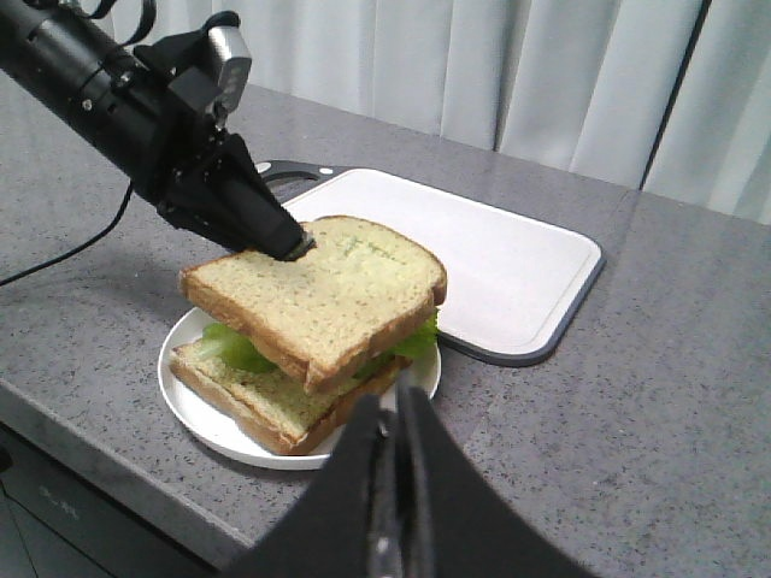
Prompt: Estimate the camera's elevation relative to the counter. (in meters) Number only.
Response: 0.279

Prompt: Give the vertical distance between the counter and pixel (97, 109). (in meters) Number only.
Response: 0.164

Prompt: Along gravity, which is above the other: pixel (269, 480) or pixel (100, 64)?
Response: pixel (100, 64)

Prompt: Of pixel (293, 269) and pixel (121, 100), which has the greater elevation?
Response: pixel (121, 100)

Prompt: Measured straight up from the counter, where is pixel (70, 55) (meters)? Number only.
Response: 0.189

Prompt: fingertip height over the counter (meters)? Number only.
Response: 0.191

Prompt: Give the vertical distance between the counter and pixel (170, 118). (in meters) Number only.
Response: 0.171

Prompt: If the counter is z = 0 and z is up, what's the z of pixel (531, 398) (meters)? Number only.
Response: 0.000

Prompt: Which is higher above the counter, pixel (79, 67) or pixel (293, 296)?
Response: pixel (79, 67)

